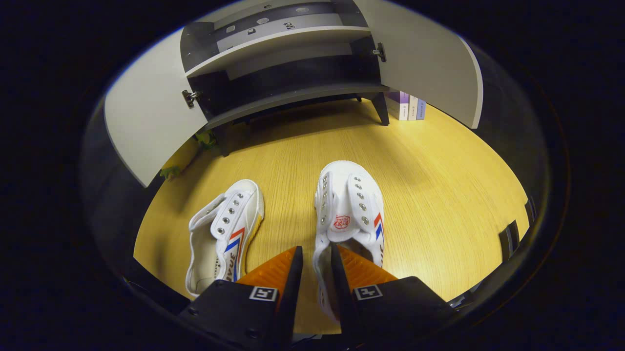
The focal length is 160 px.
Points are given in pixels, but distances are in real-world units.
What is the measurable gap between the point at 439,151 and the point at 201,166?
0.651m

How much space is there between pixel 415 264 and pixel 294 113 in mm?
589

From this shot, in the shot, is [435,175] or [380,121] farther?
[380,121]

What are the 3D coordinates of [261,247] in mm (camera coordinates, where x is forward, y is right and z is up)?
(200, -76, -114)

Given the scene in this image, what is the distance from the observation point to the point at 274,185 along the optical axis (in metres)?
0.285

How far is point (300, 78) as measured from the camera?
445mm

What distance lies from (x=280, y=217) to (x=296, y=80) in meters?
0.516

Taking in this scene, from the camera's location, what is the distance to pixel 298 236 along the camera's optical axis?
0.206 metres

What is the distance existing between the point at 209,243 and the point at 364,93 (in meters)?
0.461

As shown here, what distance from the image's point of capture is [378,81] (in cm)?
30.5

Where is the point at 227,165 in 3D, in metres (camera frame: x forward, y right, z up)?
(0.369, -0.228, 0.042)

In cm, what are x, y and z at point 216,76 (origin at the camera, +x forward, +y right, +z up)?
(32.5, -31.4, 37.7)

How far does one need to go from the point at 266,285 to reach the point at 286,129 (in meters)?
0.443

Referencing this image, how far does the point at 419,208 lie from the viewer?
192 millimetres

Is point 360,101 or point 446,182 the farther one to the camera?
point 360,101

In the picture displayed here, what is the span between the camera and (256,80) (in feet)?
1.422

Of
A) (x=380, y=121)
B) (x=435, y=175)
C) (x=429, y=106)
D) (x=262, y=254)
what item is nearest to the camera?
(x=262, y=254)

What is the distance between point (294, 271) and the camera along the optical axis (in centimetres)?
9.8

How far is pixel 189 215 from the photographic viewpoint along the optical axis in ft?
0.874

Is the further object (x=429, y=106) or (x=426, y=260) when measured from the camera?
(x=429, y=106)

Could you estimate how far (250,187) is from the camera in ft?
0.764

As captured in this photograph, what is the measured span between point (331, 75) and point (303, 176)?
0.446 metres

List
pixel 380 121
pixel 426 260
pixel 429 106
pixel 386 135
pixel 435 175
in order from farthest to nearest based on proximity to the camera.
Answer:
pixel 429 106, pixel 380 121, pixel 386 135, pixel 435 175, pixel 426 260
